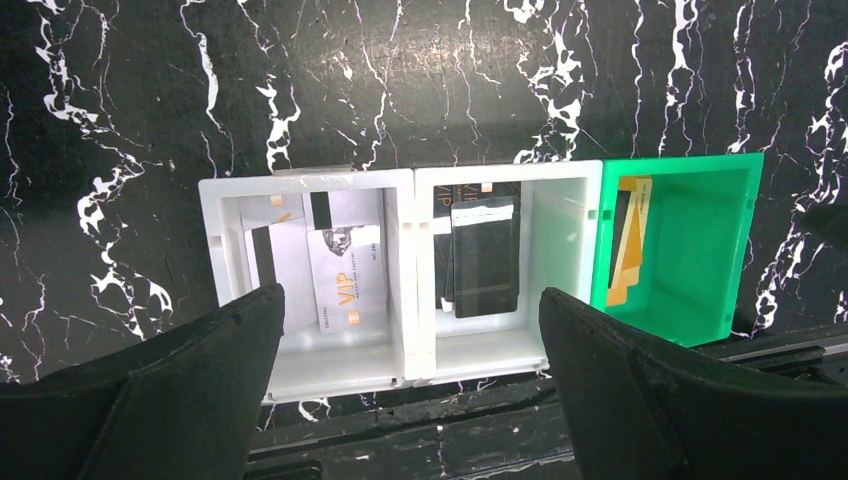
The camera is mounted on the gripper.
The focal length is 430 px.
(1) How far is it from the fingertips to the white bin near 487,345? No need to be exact.
Solution: 9 in
(2) In gripper-forward terms, how far away is the green bin near 678,305 from the tips? No need to be exact.
Solution: 4 in
(3) How far does the green bin near 678,305 sit to either side of the jaws? No need to be exact.
Solution: Right by 9 in
